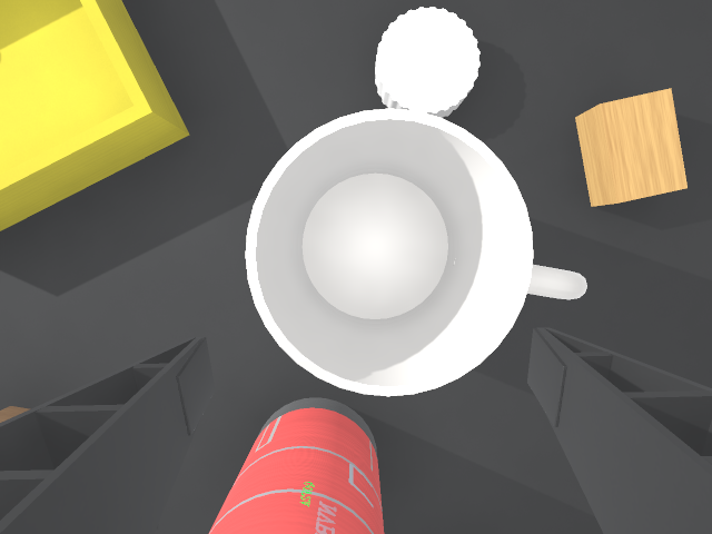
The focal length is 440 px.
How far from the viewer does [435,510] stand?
0.248m

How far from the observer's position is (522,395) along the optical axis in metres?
0.243

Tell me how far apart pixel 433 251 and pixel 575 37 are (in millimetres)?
134

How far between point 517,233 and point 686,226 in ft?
0.551

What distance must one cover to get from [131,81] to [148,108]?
0.52 inches

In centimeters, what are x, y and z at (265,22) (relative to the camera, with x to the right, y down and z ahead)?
(-4.7, -12.8, 23.0)

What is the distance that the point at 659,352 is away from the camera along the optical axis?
0.241 metres

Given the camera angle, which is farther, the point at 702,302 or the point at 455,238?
the point at 702,302

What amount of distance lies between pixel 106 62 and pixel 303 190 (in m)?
0.144

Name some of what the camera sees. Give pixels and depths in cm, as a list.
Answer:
- block (631, 148): 21.0 cm
- cap (426, 62): 21.2 cm
- mug (393, 253): 23.4 cm

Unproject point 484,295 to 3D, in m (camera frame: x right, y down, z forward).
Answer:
(0.045, 0.010, 0.155)

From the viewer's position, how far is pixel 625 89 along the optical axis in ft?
0.759

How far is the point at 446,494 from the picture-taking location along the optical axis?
24.7cm

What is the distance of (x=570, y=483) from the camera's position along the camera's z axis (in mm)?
246

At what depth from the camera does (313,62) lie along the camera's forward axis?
0.758 feet

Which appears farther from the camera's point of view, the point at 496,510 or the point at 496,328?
the point at 496,510

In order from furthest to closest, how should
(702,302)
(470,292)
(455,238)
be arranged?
(702,302)
(455,238)
(470,292)

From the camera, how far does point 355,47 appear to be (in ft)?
0.756
